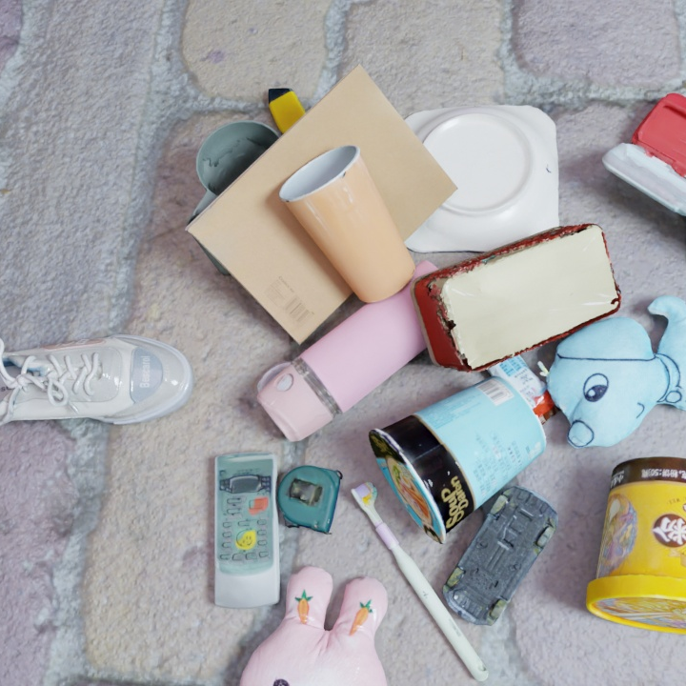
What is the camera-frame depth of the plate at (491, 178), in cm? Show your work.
Opposite edges: (407, 124), (555, 124)
Actual size parallel to the image plane ≈ 14.4 cm
Apparent size = 555 - 407 = 148 px
Focal length ≈ 870 px
Distance = focal length × actual size / apparent size = 870 × 14.4 / 148 = 84.6 cm
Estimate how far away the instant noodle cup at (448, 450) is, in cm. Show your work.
Opposite edges: (413, 519), (548, 395)
Actual size parallel to the image plane ≈ 15.4 cm
Apparent size = √((548 - 413)² + (519 - 395)²) = 183 px
Distance = focal length × actual size / apparent size = 870 × 15.4 / 183 = 73.2 cm
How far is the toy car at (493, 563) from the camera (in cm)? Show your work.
Opposite edges: (536, 495), (462, 618)
Actual size parallel to the image plane ≈ 12.0 cm
Apparent size = √((536 - 462)² + (618 - 495)²) = 144 px
Distance = focal length × actual size / apparent size = 870 × 12.0 / 144 = 72.5 cm
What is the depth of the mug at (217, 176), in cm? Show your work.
Opposite edges: (265, 124), (214, 266)
Actual size parallel to the image plane ≈ 14.3 cm
Apparent size = √((265 - 214)² + (266 - 124)²) = 151 px
Distance = focal length × actual size / apparent size = 870 × 14.3 / 151 = 82.4 cm
